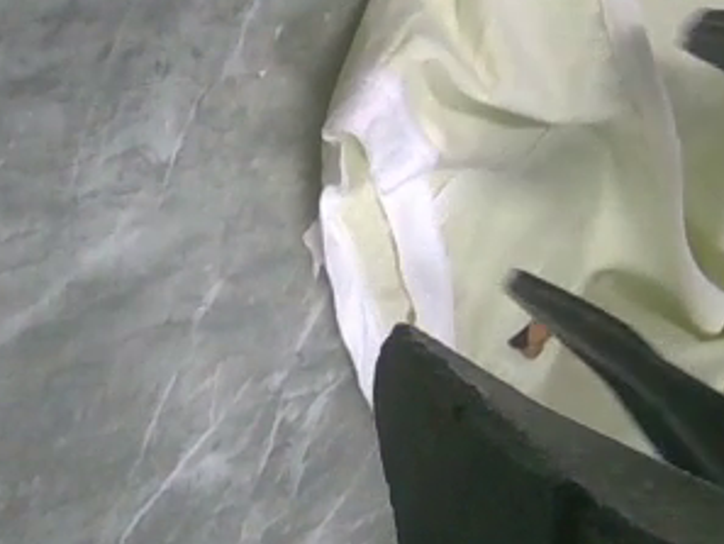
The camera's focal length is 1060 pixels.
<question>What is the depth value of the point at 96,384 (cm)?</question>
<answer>23.0 centimetres.</answer>
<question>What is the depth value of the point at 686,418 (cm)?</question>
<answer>20.2 centimetres.</answer>
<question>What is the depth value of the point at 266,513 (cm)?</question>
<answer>29.4 centimetres.</answer>
